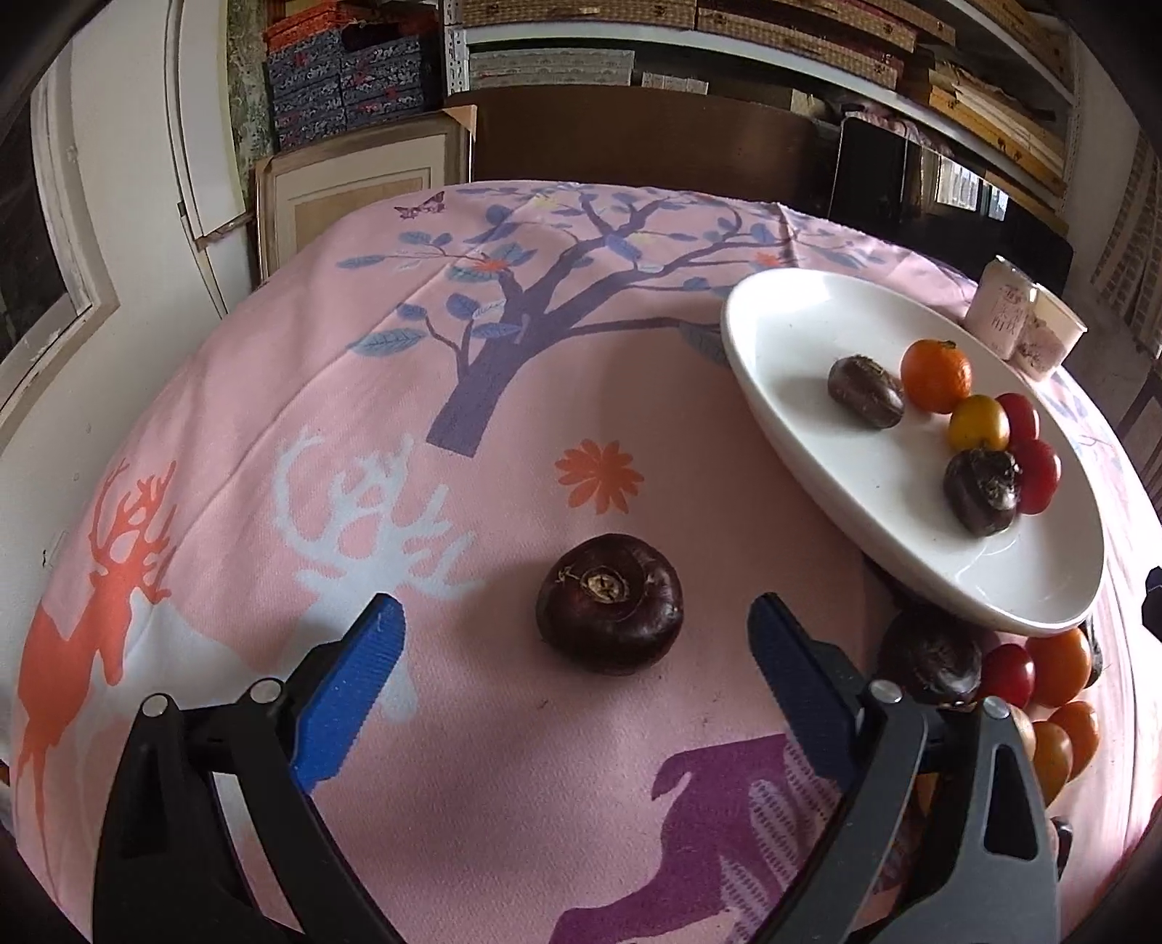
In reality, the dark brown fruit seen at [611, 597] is 40 mm wide.
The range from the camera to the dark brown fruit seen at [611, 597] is 118 mm.
